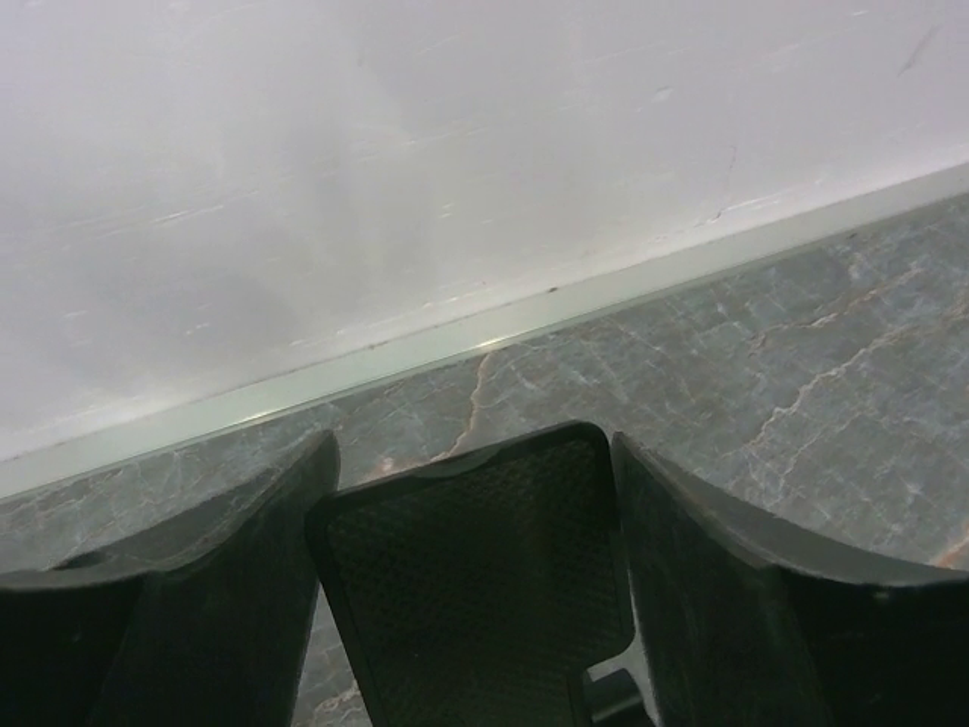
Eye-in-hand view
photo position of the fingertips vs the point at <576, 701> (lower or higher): higher
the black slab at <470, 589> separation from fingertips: 3.5 cm
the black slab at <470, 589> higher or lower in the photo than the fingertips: lower
